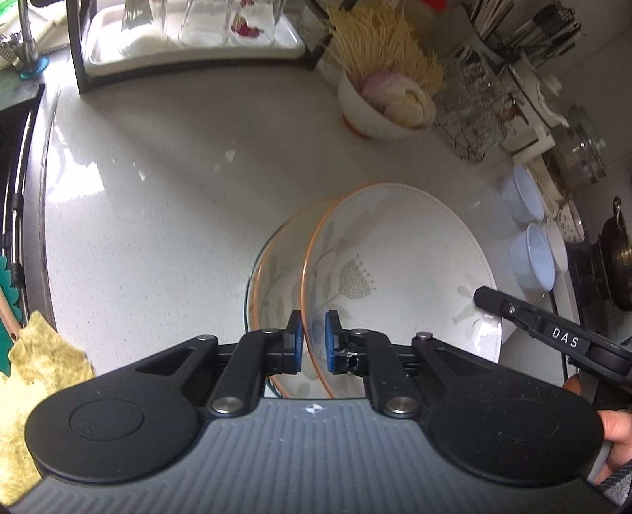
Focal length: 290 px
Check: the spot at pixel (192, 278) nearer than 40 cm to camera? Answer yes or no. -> Yes
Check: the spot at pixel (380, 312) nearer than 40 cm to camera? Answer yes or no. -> Yes
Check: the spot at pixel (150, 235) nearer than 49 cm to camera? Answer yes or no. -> Yes
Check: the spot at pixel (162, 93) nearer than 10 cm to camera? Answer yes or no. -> No
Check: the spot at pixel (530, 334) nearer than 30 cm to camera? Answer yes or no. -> Yes
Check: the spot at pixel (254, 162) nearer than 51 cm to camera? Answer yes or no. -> Yes
